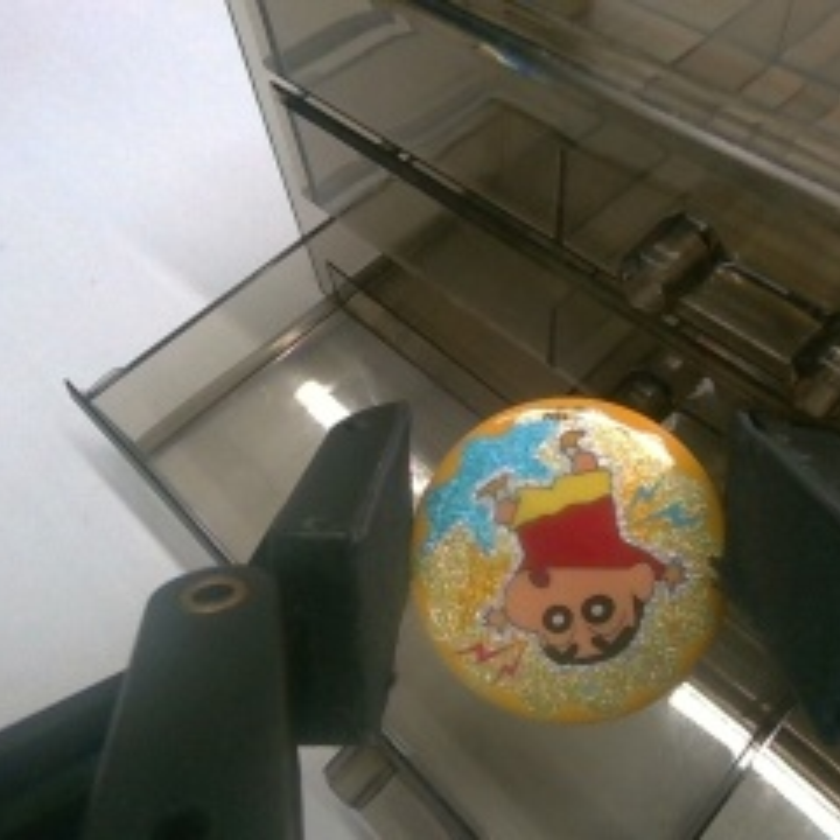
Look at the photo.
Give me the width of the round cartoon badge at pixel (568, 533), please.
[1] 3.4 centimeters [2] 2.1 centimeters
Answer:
[1]
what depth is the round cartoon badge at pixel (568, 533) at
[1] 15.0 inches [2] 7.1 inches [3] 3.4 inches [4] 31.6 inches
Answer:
[3]
